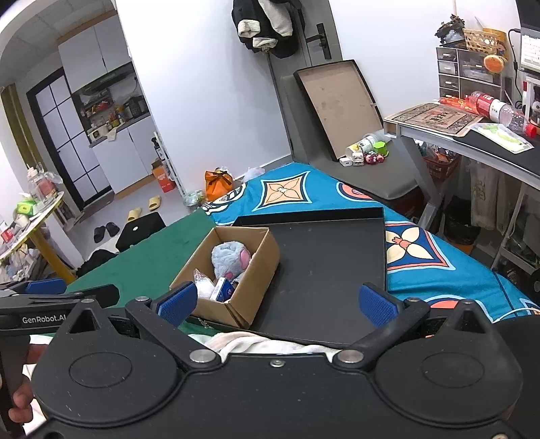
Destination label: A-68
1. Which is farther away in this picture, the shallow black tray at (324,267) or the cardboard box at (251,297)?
The shallow black tray
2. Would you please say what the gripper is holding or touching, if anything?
The gripper does not appear to be holding anything.
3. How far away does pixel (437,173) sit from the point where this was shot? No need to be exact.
Approx. 67 centimeters
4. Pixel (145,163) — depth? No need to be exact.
Approx. 256 centimeters
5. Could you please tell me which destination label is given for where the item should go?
The destination label given is A-68.
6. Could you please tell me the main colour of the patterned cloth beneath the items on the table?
Bright blue
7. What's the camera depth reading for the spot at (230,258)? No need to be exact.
Approx. 53 centimeters
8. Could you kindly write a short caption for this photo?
A robot gripper faces a tabletop workspace in a cluttered room.
